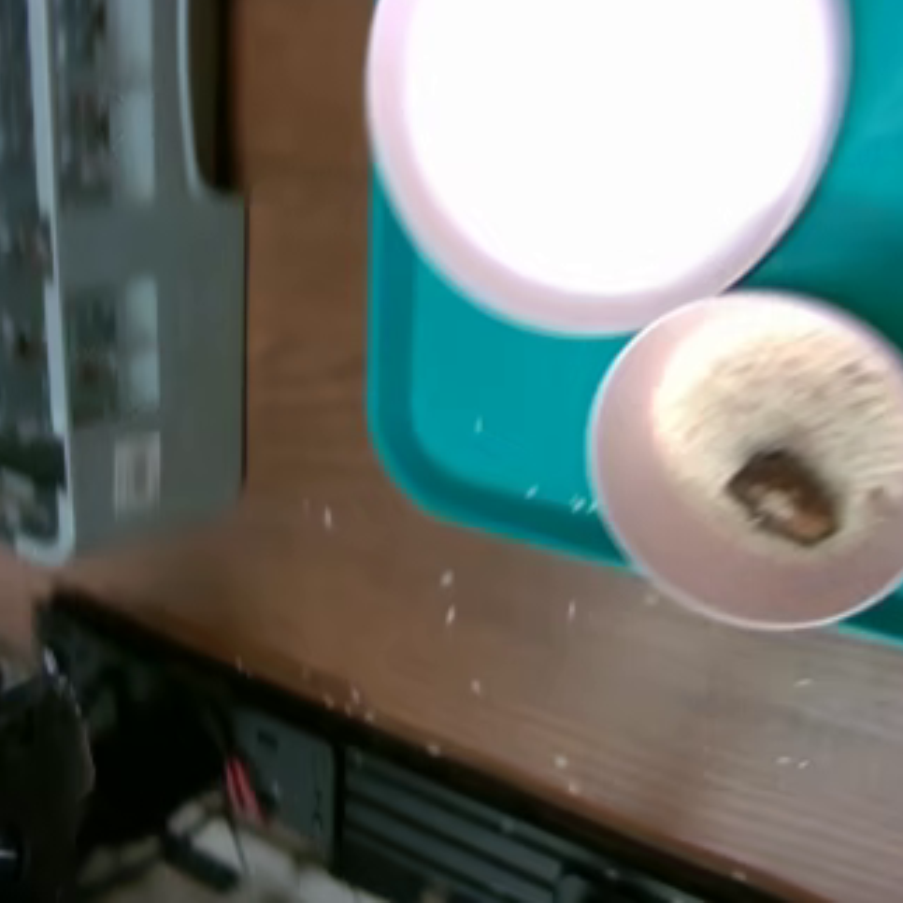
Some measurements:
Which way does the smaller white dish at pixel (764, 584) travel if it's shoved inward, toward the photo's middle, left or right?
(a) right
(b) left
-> (b)
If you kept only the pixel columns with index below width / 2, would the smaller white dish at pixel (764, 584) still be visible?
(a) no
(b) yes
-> (a)
